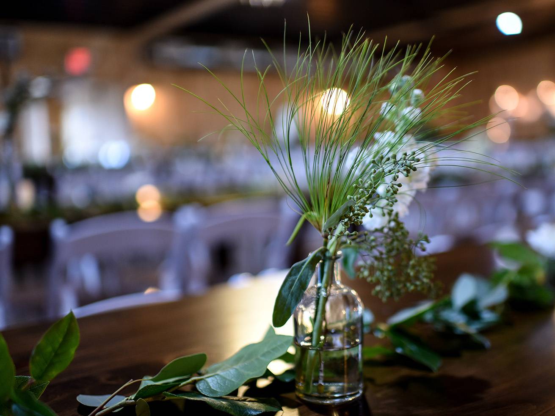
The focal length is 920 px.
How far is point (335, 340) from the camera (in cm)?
83.5
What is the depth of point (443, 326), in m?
1.077
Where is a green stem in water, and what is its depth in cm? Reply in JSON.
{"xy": [320, 310], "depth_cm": 83.0}
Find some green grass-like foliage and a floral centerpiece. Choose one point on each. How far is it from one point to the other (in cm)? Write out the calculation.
Green grass-like foliage: at (347, 126), depth ≈ 80.2 cm
Floral centerpiece: at (351, 183), depth ≈ 81.2 cm
Offset in the image plane ≈ 5.0 cm
Depth offset = 81.2 − 80.2 = 1.0 cm
Distance = √(offset in the image plane² + depth offset²) = √(5.0² + 1.0²) = 5.1 cm
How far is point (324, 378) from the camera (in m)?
0.837
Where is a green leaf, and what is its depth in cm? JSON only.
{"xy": [231, 403], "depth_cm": 80.2}
